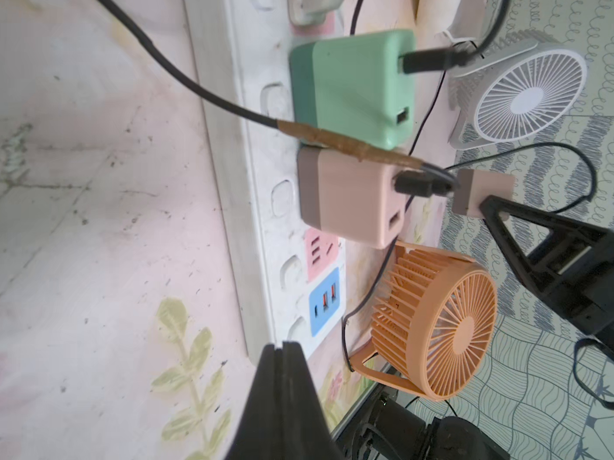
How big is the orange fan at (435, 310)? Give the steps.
True size ≈ 14.3 cm
Opposite edges: (404, 390), (458, 253)
Size in the image = √((458 − 404)² + (390 − 253)²) = 147 px
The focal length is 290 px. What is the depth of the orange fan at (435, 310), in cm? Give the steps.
Distance = focal length × true size ÷ size in the image = 290 × 14.3 ÷ 147 = 28.2 cm
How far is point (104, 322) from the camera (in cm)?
12.0
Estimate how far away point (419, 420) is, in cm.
39.3
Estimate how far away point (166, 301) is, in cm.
13.9
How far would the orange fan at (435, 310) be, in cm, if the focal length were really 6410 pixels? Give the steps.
Distance = focal length × true size ÷ size in the image = 6410 × 14.3 ÷ 147 = 623.6 cm
